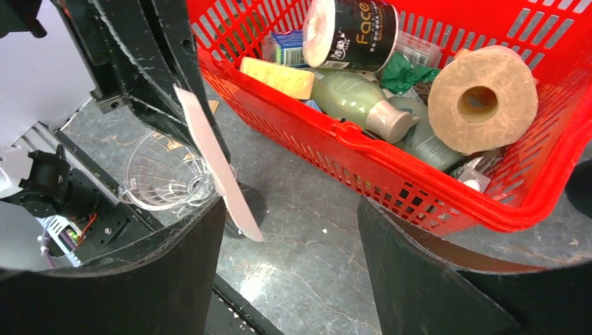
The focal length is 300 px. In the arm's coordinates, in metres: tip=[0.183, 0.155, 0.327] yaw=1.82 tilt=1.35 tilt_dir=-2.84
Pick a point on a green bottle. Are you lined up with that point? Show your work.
Green bottle: pixel (350, 98)
Spot straight below the gripper: (340, 277)
Offset right in the image ≈ 0.040 m
Offset up in the image ≈ 0.228 m
Image right, in the arm's axes = (cos(yaw), sin(yaw)) = (cos(1.82), sin(1.82)) = (-0.247, 0.969)
Image up, in the arm's axes = (-sin(yaw), cos(yaw)) = (-0.969, -0.247)
Move = offset right × image right + offset up × image up = 0.040 × (-0.247, 0.969) + 0.228 × (-0.969, -0.247) = (-0.231, -0.018) m
Target = tip + move = (0.183, 0.155) + (-0.231, -0.018) = (-0.048, 0.137) m
Length of the move = √((-0.231)² + (-0.018)²) = 0.232 m
Lined up (within 0.02 m)? 0.232 ≥ 0.02, so no
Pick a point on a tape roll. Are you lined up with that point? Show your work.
Tape roll: pixel (484, 99)
Spot straight below the gripper: (340, 277)
Offset right in the image ≈ 0.191 m
Offset up in the image ≈ 0.175 m
Image right, in the arm's axes = (cos(yaw), sin(yaw)) = (cos(1.82), sin(1.82)) = (-0.247, 0.969)
Image up, in the arm's axes = (-sin(yaw), cos(yaw)) = (-0.969, -0.247)
Move = offset right × image right + offset up × image up = 0.191 × (-0.247, 0.969) + 0.175 × (-0.969, -0.247) = (-0.217, 0.142) m
Target = tip + move = (0.183, 0.155) + (-0.217, 0.142) = (-0.034, 0.297) m
Length of the move = √((-0.217)² + 0.142²) = 0.259 m
Lined up (within 0.02 m)? 0.259 ≥ 0.02, so no
